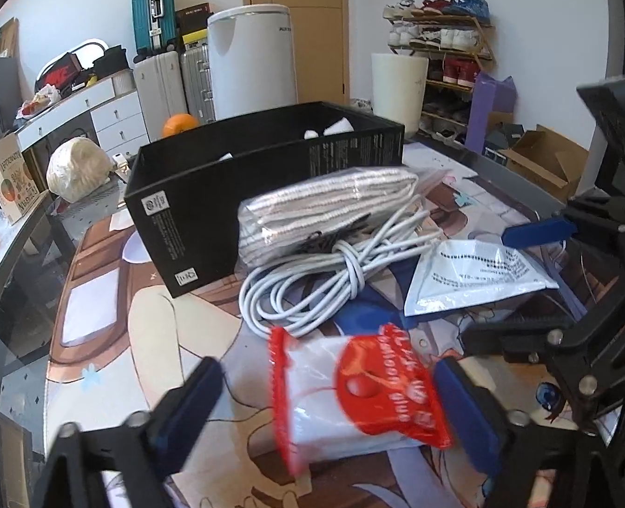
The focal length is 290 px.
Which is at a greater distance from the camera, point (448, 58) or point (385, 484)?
Point (448, 58)
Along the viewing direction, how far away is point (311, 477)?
About 8.6 centimetres
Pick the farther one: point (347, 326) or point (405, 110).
Point (405, 110)
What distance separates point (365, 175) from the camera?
About 14.0 centimetres
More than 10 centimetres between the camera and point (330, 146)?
Yes
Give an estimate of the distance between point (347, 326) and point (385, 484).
About 8.1 centimetres
